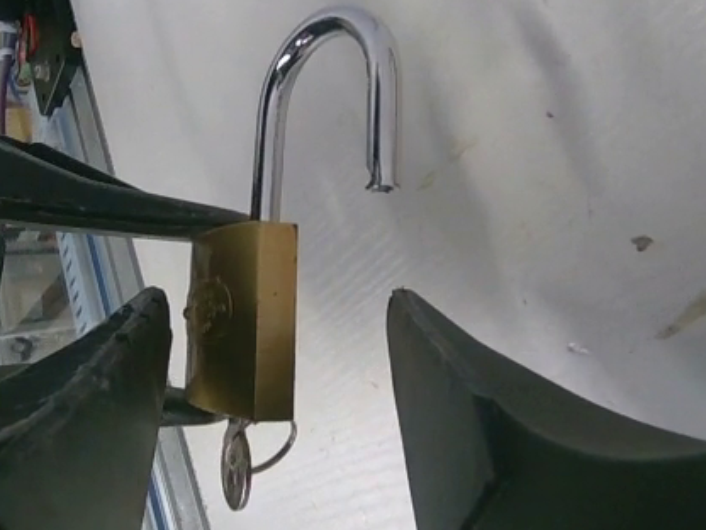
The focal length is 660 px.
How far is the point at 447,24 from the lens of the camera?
17.4 centimetres

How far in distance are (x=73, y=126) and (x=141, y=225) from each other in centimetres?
30.1

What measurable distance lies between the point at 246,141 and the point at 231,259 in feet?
0.405

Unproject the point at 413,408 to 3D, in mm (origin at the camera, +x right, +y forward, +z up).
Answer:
(10, 120, -25)

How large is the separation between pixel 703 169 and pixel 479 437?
0.083 meters

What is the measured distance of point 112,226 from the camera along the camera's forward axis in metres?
0.147

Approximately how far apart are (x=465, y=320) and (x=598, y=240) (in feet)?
0.141

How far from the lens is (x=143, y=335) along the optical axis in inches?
4.48

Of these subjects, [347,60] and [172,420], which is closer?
[172,420]

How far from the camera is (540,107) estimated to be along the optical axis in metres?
0.157

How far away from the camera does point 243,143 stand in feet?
0.829

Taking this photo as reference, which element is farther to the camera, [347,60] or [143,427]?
[347,60]

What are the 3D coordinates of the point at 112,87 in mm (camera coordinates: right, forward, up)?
(-133, 348, 98)

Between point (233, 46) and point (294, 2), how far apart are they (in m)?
0.041

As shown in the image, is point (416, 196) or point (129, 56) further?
point (129, 56)

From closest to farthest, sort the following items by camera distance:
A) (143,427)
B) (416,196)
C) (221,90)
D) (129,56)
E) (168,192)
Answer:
(143,427) < (416,196) < (221,90) < (168,192) < (129,56)

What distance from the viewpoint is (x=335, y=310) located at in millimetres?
220

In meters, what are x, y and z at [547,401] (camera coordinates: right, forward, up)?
(0.024, 0.087, -0.017)

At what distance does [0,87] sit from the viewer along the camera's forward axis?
0.503 m

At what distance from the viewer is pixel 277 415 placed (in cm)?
13.0

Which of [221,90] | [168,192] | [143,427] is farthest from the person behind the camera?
[168,192]

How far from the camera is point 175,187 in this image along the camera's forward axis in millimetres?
298

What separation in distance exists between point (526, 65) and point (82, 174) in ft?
0.408
